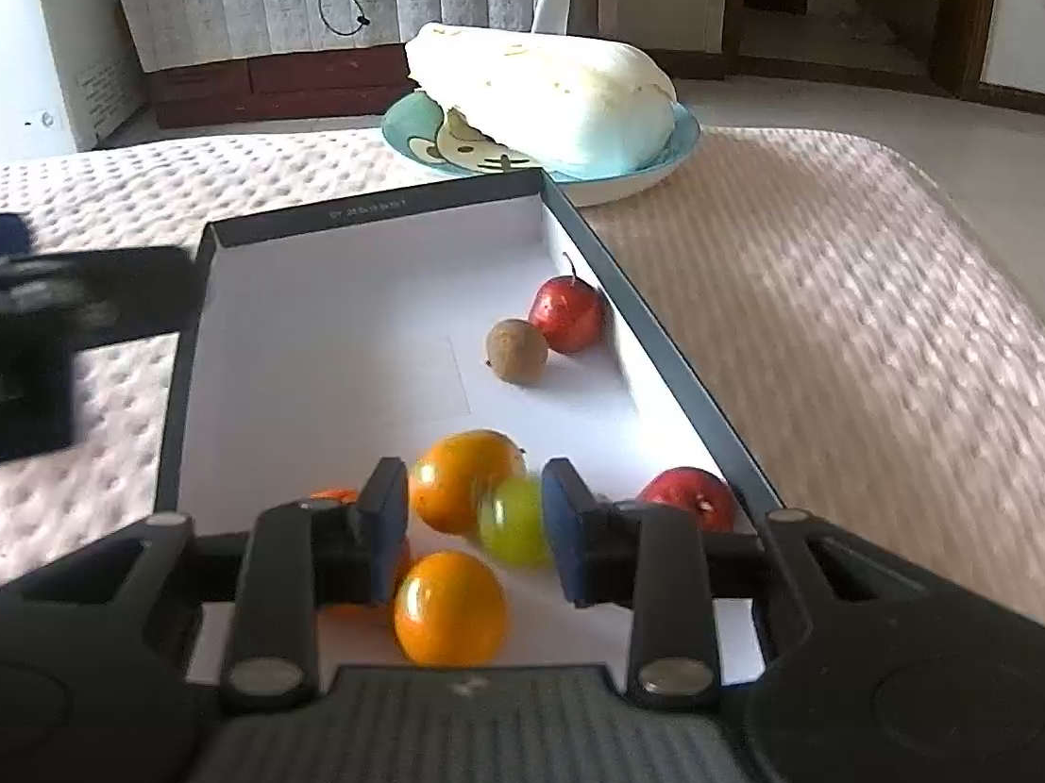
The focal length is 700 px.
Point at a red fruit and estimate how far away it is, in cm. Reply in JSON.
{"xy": [568, 316], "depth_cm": 28.5}
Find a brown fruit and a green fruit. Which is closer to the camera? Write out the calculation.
Brown fruit: pixel (516, 352), depth: about 27.7 cm
Green fruit: pixel (516, 524), depth: about 19.8 cm
Depths: 19.8 < 27.7
Answer: green fruit
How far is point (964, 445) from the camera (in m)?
0.235
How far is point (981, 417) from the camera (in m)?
0.245
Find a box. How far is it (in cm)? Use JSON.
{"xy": [368, 208], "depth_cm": 34.3}
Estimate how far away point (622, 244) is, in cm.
37.0
